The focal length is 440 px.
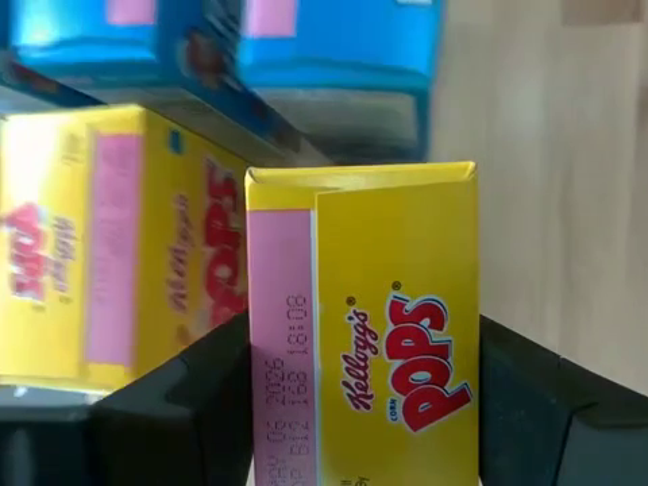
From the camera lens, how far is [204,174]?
128 mm

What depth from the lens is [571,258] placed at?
9.03 inches

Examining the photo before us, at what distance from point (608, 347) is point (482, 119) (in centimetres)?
13.7

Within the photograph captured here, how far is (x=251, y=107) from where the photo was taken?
15.5 centimetres

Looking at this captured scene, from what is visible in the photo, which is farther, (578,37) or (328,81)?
(578,37)

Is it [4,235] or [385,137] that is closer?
[4,235]

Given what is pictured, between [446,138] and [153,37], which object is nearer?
[153,37]

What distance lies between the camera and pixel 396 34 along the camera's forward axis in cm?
8.7

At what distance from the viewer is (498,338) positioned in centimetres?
8.3

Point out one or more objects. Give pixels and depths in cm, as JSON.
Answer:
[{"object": "yellow cereal box", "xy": [386, 324], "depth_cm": 7.6}]

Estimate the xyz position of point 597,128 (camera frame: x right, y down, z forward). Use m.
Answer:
(0.142, -0.059, 0.227)

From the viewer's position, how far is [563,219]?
23.1 centimetres

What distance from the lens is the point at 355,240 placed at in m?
0.075

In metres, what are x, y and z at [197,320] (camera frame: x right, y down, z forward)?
(-0.037, 0.023, 0.126)

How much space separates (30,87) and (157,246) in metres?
0.080

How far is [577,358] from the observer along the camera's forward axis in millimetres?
228

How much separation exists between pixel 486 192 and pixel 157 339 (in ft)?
0.633

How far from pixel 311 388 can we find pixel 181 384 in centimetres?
2.4
